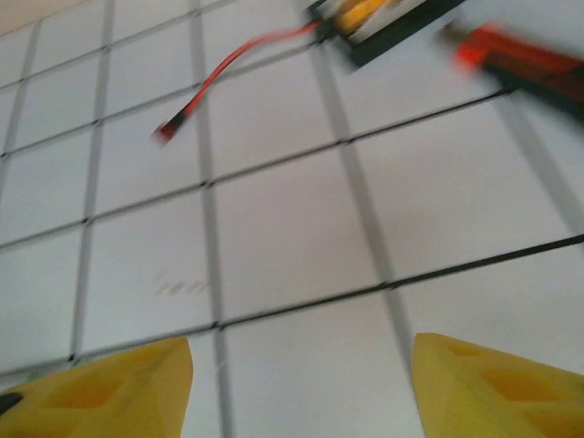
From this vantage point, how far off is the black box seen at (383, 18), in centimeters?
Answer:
25 centimeters
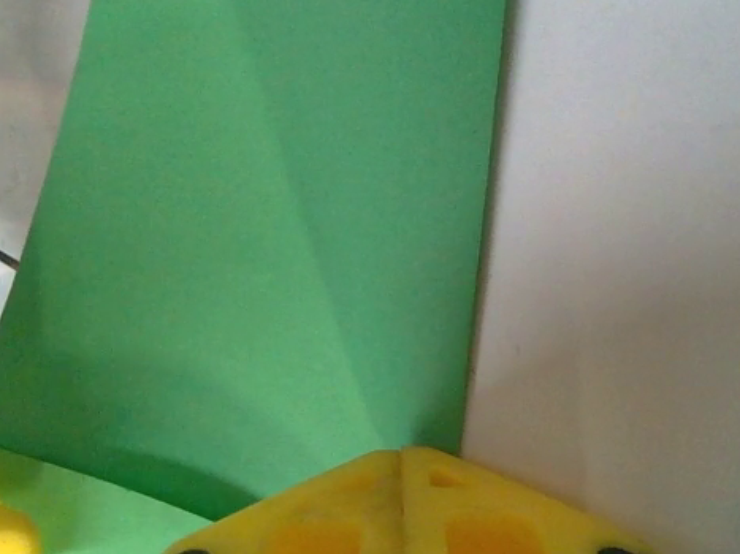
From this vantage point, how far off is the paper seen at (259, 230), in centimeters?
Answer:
11 centimeters
